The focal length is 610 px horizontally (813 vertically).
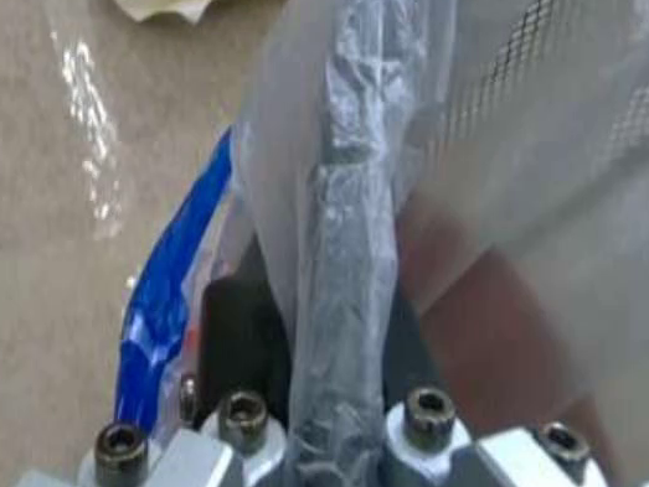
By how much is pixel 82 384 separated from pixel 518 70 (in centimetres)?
38.8

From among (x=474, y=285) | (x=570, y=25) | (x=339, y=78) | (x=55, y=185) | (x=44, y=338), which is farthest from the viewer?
(x=55, y=185)

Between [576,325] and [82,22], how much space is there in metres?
0.52

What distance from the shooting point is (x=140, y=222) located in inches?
20.69

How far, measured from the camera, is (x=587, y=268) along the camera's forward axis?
0.20m

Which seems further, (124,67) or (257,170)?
(124,67)

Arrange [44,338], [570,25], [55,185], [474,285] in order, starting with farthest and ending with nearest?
[55,185]
[44,338]
[474,285]
[570,25]

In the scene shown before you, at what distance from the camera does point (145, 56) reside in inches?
23.52

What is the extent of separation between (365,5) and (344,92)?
0.01 metres

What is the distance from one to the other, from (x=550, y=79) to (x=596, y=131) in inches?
0.92

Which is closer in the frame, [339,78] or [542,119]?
[339,78]

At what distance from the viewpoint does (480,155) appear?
0.18m

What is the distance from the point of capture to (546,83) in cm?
16.9

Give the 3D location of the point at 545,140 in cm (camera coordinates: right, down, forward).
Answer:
(6.1, -2.2, 18.0)

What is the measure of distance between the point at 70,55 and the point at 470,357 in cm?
47.7

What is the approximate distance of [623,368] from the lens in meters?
0.22

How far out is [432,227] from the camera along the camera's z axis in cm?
19.2

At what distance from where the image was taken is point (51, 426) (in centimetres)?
42.7

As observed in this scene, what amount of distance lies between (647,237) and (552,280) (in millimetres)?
28

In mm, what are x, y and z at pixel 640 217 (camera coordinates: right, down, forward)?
(94, -6, 195)

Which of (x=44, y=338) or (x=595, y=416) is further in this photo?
(x=44, y=338)

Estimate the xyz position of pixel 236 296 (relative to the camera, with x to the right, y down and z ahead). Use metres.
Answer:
(-0.016, 0.007, 0.110)

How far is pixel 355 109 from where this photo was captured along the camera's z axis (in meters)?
0.10
